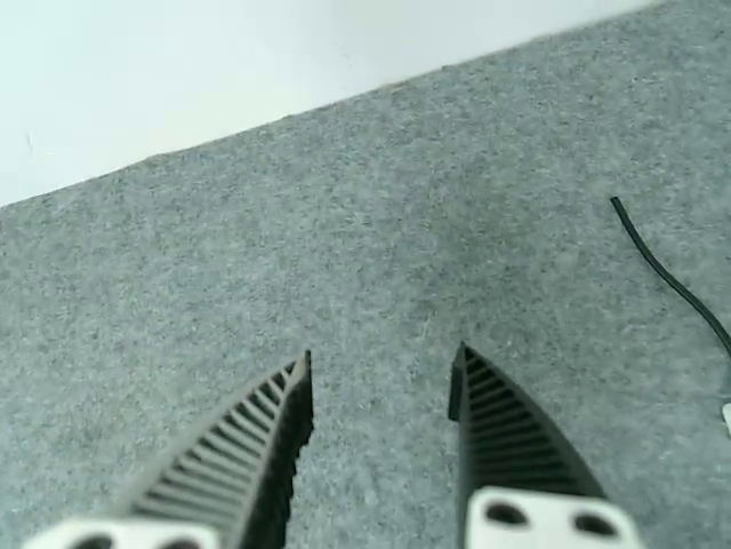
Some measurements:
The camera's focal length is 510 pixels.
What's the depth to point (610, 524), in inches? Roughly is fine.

3 inches

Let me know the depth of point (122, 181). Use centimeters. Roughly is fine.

39 centimeters

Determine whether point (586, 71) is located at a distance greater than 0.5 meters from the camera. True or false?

false

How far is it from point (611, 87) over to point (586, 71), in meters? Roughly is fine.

0.02 meters

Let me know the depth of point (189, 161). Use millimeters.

386 millimeters

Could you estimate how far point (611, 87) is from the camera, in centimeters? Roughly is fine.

37 centimeters

